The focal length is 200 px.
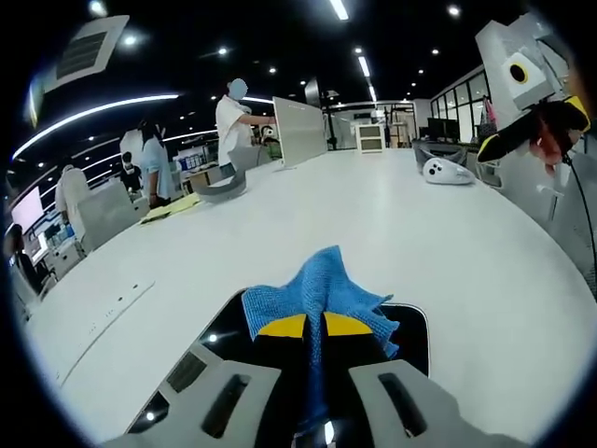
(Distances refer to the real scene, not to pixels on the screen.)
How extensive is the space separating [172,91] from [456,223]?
4700mm

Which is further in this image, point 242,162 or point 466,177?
point 242,162

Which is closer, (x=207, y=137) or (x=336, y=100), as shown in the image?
(x=207, y=137)

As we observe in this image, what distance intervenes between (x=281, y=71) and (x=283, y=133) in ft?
14.504

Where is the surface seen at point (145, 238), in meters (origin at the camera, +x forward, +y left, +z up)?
(0.372, 0.416, -0.024)

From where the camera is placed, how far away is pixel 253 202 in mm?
457

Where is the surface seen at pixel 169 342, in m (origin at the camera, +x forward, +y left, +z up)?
(0.116, 0.121, -0.098)

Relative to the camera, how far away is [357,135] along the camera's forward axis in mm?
1124

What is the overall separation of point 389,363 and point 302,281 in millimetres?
89

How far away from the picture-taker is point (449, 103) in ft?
12.822

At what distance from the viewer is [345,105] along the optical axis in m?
5.438

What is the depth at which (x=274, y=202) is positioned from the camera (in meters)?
0.428

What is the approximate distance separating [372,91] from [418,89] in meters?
1.582

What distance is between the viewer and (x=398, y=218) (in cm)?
26.2

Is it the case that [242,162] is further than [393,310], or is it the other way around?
[242,162]

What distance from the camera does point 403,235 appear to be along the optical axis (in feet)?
0.726

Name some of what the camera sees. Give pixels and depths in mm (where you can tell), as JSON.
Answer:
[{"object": "blue cleaning cloth", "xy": [319, 292], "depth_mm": 128}, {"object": "white upright panel", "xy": [300, 131], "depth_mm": 1032}, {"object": "white table", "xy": [373, 215], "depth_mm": 286}, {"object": "dark rectangular mirror", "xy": [410, 336]}]

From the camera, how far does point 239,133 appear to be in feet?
4.217
